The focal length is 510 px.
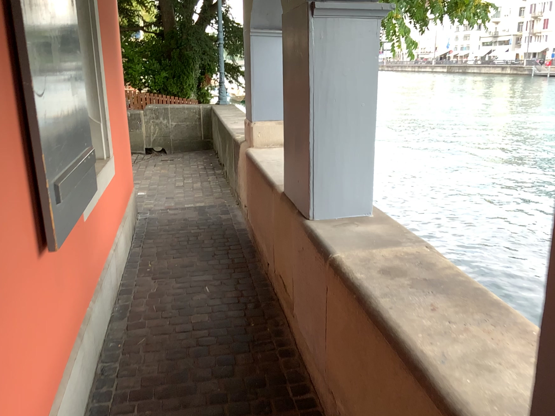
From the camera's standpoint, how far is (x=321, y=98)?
7.10 ft

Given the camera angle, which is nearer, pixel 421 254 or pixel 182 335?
pixel 421 254

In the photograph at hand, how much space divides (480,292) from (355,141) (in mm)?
910

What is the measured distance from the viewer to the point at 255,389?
2.29 metres

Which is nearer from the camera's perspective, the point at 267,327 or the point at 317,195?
the point at 317,195

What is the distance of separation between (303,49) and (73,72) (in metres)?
1.00

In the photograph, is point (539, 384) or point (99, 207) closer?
point (539, 384)

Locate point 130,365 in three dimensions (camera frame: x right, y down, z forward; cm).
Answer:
(-72, 78, 248)

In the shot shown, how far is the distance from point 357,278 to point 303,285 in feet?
2.11

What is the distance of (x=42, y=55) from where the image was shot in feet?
5.71

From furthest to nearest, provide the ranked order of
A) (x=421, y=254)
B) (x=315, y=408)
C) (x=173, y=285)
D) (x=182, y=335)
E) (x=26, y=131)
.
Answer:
(x=173, y=285), (x=182, y=335), (x=315, y=408), (x=421, y=254), (x=26, y=131)

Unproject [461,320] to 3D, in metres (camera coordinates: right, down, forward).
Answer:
(0.52, 0.32, 1.43)

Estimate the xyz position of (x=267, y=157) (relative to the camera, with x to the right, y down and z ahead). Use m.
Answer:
(-0.07, -0.35, 3.55)

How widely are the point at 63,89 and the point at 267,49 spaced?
237cm

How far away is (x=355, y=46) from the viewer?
7.00ft

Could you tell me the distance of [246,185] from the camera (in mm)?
4223

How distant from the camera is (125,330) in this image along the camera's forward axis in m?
2.83

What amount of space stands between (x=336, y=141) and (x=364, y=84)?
271 millimetres

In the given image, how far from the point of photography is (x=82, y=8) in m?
2.95

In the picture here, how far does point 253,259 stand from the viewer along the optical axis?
3797 millimetres

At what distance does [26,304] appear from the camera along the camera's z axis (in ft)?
5.02

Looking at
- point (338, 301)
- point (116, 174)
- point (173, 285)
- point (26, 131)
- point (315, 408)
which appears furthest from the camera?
point (116, 174)

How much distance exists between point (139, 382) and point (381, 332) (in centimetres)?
139
